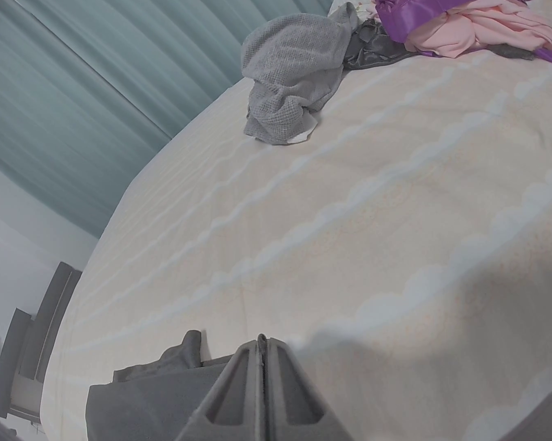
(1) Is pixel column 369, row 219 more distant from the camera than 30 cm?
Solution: No.
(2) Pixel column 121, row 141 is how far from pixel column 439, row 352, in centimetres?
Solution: 188.5 cm.
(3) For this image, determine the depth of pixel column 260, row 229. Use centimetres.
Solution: 18.8 cm.
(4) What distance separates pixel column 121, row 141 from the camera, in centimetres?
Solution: 132.1 cm.
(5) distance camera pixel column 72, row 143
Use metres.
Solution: 1.212 m.
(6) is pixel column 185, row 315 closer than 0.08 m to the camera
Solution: No.
